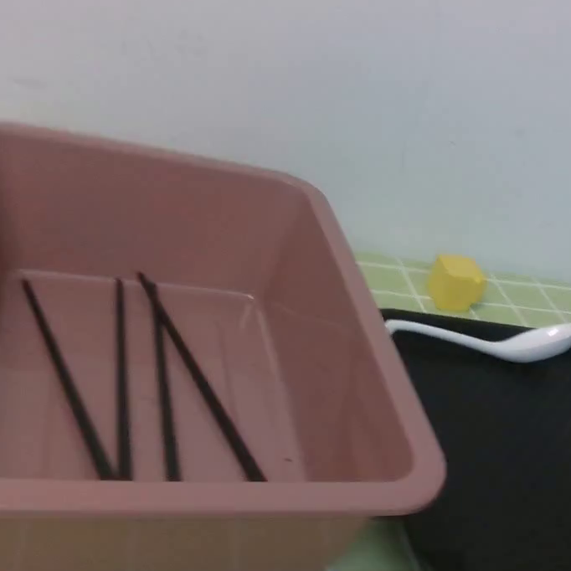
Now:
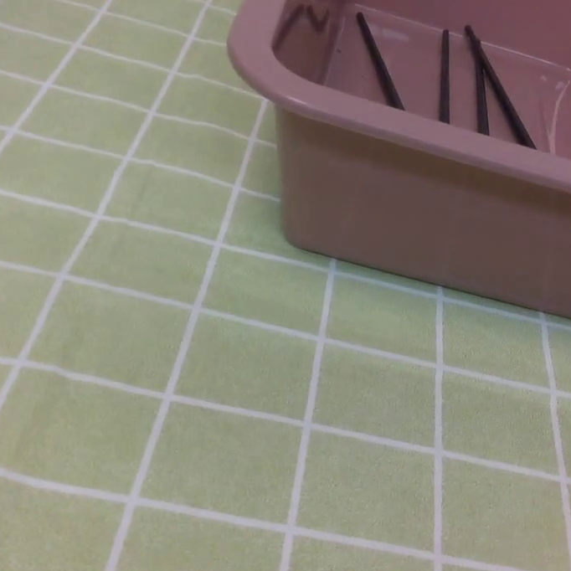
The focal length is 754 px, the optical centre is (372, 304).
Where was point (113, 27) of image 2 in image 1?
out of view
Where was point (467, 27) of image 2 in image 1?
[140, 273]
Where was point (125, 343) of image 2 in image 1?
out of view
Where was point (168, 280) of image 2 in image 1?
out of view
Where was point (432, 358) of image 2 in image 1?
out of view
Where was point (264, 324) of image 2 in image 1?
out of view
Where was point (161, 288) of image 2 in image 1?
out of view
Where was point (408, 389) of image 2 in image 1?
out of view
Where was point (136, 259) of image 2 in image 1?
out of view
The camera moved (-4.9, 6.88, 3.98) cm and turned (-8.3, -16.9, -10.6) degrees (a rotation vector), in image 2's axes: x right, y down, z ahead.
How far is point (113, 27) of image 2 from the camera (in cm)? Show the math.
In image 1: out of view, so can't triangulate
Estimated depth: about 39.5 cm
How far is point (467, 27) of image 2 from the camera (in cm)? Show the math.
In image 1: (140, 273)
Lens distortion: small
Corrected for the turn = (140, 273) rotated by (8.3, 16.9, 10.6) degrees = (386, 145)
Disparity in y = 145 - 27 = 118 px
Pixels from centre = 145 - 304 = -159 px
Depth = (focal length * move down - pixels from centre * move ahead) / disparity = (754 * 6.88 - (-159) * 3.98) / 118 = (5187.52 - (-632.82)) / 118 = 5820.34 / 118 = 49.3 cm
